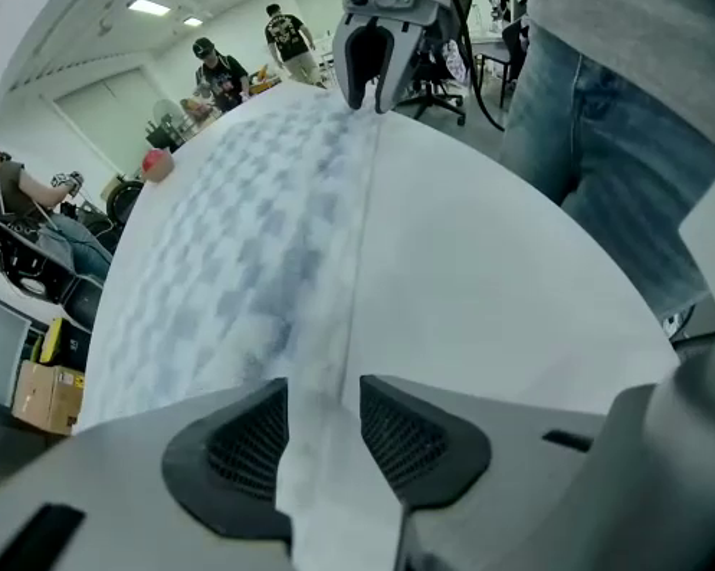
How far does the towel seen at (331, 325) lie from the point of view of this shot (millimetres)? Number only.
135
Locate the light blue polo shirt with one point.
Not in view
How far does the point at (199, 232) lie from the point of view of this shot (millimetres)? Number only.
204
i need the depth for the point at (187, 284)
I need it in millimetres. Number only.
170
